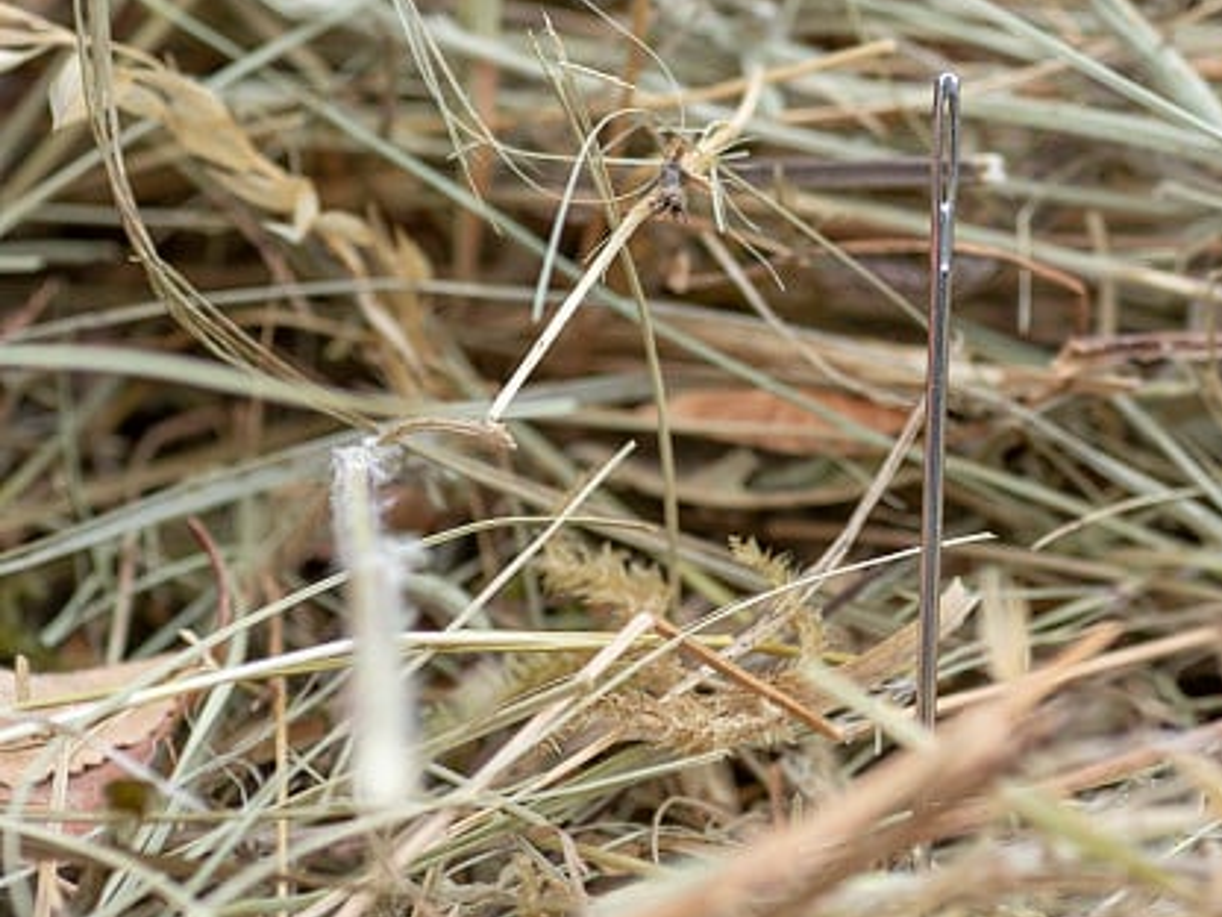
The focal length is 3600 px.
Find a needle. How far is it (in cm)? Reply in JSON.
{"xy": [935, 360], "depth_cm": 23.0}
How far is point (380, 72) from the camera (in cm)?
29.4
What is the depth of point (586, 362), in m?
0.286
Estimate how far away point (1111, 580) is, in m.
0.277
